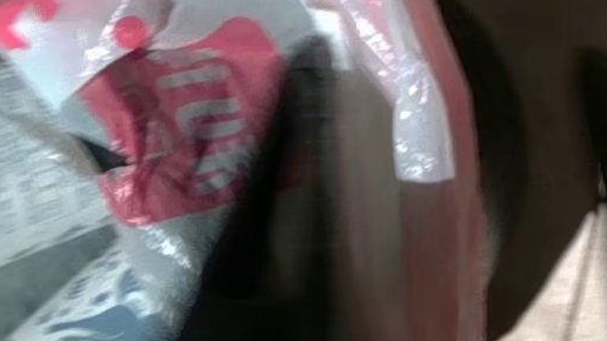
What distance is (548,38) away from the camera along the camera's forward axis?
33.2cm

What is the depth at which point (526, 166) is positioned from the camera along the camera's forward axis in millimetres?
358

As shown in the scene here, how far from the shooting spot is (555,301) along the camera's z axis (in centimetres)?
36.8

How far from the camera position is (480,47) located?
0.34 m

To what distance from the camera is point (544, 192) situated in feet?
1.17
